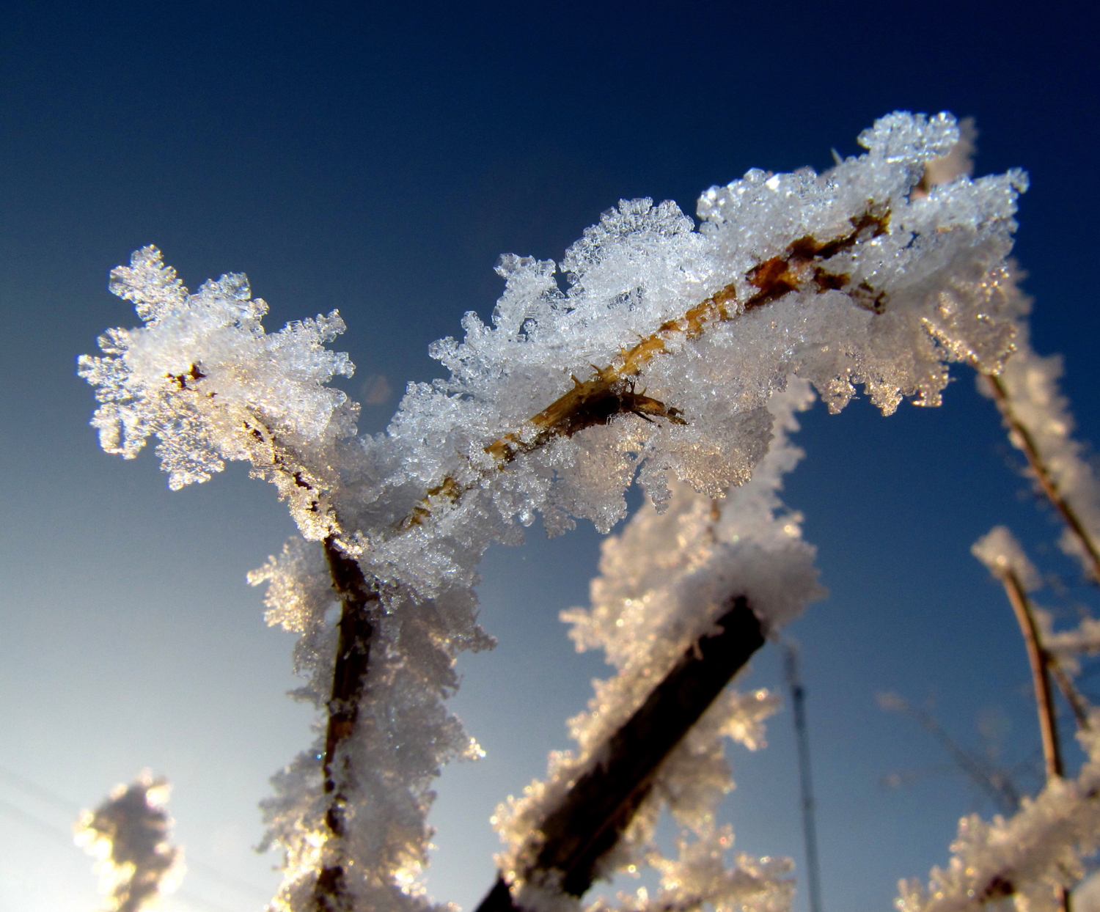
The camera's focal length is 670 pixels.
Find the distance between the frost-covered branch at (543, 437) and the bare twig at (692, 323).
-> 0.5 inches.
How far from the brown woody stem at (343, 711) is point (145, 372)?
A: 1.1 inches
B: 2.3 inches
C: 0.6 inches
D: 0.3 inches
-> A
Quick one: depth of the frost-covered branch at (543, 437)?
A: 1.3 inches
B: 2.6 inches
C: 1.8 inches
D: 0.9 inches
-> C
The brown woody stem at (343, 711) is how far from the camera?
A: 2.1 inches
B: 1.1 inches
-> A
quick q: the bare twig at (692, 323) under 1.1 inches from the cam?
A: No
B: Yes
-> A
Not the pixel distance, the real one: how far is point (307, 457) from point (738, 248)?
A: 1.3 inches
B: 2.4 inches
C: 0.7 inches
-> A
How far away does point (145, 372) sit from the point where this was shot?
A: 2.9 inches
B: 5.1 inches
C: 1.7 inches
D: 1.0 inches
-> C
